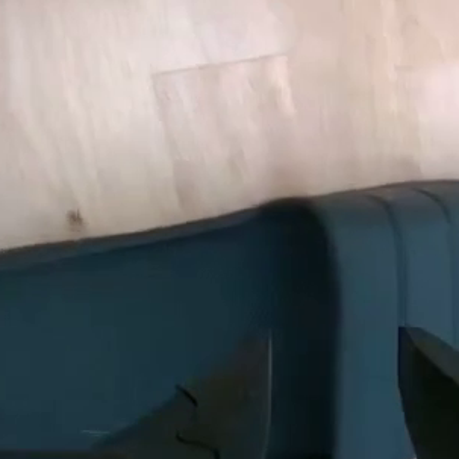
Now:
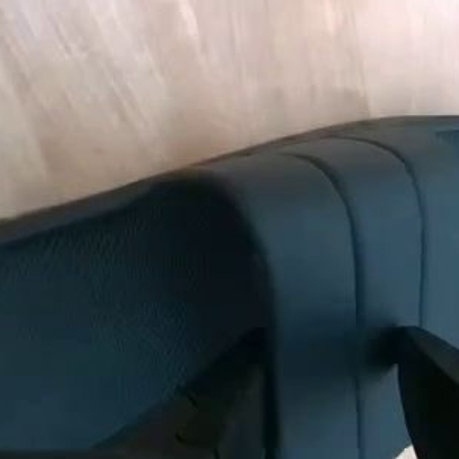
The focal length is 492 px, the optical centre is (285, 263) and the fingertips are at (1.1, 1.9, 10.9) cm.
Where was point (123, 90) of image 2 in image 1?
[237, 149]
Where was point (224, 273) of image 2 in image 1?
[302, 285]
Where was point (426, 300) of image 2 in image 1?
out of view
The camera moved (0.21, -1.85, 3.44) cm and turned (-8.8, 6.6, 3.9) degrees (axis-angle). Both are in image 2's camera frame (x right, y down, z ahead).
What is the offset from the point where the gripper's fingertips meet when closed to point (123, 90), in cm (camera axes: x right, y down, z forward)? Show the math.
In image 1: (237, 149)
Lens distortion: small
Corrected for the turn = (237, 149) rotated by (8.8, -6.6, -3.9) degrees = (164, 68)
Parallax in x = 164 - 123 = 41 px
Pixels from centre = 164 - 285 = -121 px
Depth = (focal length · move right - pixels from centre · move ahead) / parallax = (492 · 0.21 - (-121) · 3.44) / 41 = (103.32 - (-416.24)) / 41 = 519.56 / 41 = 12.7 cm
Right of the camera = (x - centre x) · depth / focal length = (123 - 285) · 12.7 / 492 = -4.2 cm
Down from the camera = (y - centre y) · depth / focal length = (90 - 263) · 12.7 / 492 = -4.5 cm
Offset = (right, down, depth) - fingertips = (-4.2, -4.5, 12.7) - (1.1, 1.9, 10.9) = (-5.3, -6.4, 1.8) cm
Would the fingertips close on that exact spot? no
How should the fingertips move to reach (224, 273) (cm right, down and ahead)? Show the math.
In image 1: (302, 285)
Lens distortion: small
Corrected for the turn = (302, 285) rotated by (8.8, -6.6, -3.9) degrees = (244, 210)
Parallax in y = 210 - 273 = -63 px
Pixels from centre = 210 - 263 = -53 px
Depth = (focal length · move down - pixels from centre · move ahead) / parallax = (492 · (-1.85) - (-53) · 3.44) / (-63) = (-910.2 - (-182.32)) / (-63) = -727.88 / (-63) = 11.6 cm
Right of the camera = (x - centre x) · depth / focal length = (224 - 285) · 11.6 / 492 = -1.4 cm
Down from the camera = (y - centre y) · depth / focal length = (273 - 263) · 11.6 / 492 = 0.2 cm
Offset = (right, down, depth) - fingertips = (-1.4, 0.2, 11.6) - (1.1, 1.9, 10.9) = (-2.5, -1.7, 0.7) cm
Would the fingertips close on that exact spot? maybe
